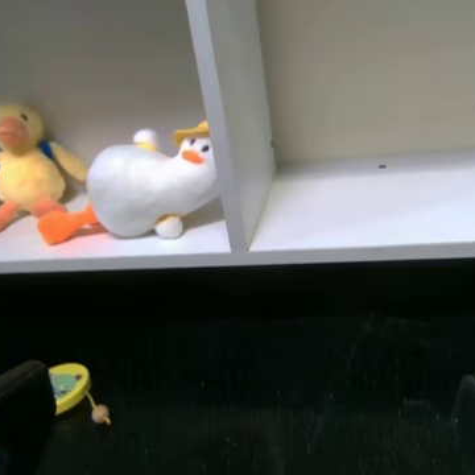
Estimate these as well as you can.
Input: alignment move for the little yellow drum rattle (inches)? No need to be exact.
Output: In its own frame, the gripper should go toward the little yellow drum rattle by 6 inches left and 7 inches down.
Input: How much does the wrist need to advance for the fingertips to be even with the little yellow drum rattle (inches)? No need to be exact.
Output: To be level with the little yellow drum rattle, the gripper must still advance 7 inches.
